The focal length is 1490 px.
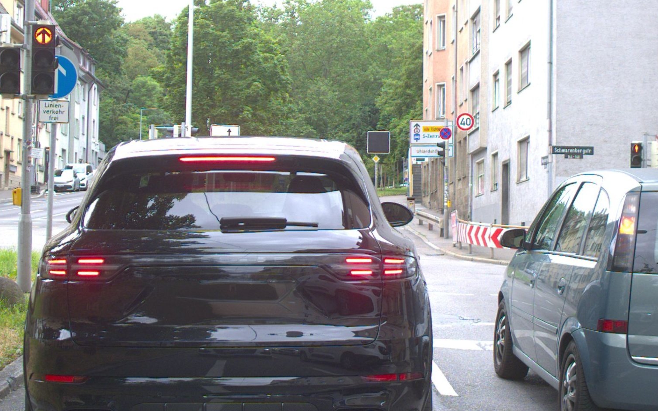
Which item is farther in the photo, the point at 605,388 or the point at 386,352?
the point at 605,388

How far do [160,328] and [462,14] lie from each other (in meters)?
60.6

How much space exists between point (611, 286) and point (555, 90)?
32.6 m

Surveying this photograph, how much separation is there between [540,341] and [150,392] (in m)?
3.91

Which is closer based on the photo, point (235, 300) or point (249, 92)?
point (235, 300)

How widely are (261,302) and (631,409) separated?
2425 mm

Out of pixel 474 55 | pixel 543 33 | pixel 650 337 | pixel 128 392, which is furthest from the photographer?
pixel 474 55

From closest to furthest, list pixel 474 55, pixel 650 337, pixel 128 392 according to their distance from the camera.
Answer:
1. pixel 128 392
2. pixel 650 337
3. pixel 474 55

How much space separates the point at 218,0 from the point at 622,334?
58.0 m

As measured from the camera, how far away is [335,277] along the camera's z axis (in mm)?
6640

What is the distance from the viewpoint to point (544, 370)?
9658mm

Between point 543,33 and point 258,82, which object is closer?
point 543,33

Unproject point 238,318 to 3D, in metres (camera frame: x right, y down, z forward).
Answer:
(-0.40, 0.50, 6.62)

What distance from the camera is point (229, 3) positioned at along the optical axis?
63.2m

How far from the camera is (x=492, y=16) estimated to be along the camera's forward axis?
176 ft

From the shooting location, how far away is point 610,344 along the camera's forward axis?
8.08 metres

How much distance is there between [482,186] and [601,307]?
48.1 metres

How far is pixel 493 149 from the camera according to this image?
177ft

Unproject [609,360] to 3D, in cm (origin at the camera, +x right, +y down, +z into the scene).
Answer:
(149, 82, 801)

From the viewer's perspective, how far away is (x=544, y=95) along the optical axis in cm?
4205

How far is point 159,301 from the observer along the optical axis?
21.7 feet

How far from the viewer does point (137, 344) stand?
21.7 ft

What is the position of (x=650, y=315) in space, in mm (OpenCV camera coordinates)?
(1703, 581, 7952)
